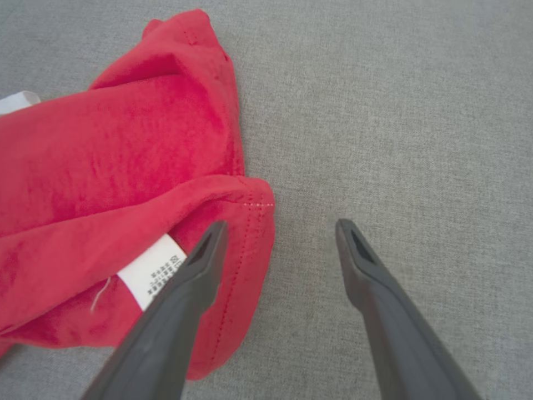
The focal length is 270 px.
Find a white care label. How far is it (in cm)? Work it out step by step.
Location: (146, 274)
Opposite edges: (131, 291), (182, 250)
Span in the image = sqrt((182 - 131)**2 + (291 - 250)**2) = 65 px
Real span ~ 2.6 cm
Depth = focal length * real span / span in the image = 270 * 2.6 / 65 = 10.8 cm
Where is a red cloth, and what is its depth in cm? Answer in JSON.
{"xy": [102, 170], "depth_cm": 13.4}
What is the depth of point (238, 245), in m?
0.12
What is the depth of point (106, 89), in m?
0.14
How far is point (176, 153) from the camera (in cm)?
13.7
